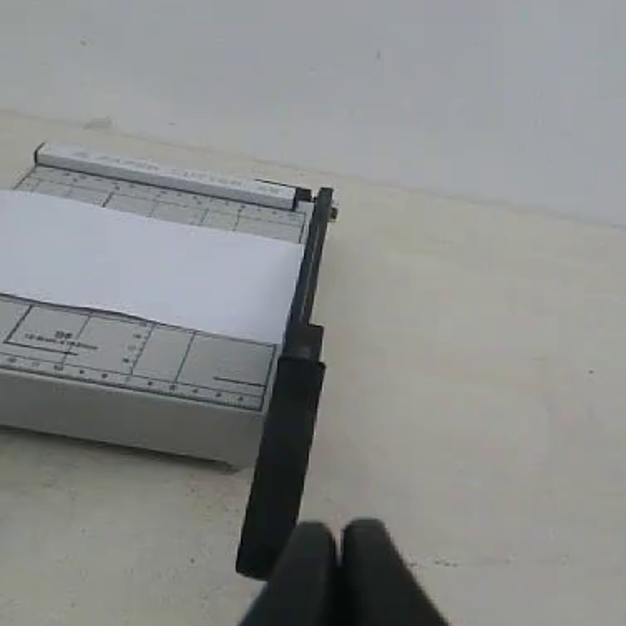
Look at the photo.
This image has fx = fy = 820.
**What side-to-side motion aligns the claw with the paper located at (22, 244)? Round it. Answer in a sentence.**
Measured sideways from the fingers, the position of the paper located at (22, 244) is 17 cm to the left.

**How far forward, along the gripper's axis, is the paper located at (22, 244) from the tips of the jaws? Round it. Answer in a sentence.**
Only counting the approach direction, the paper located at (22, 244) is forward of the fingertip plane by 33 cm.

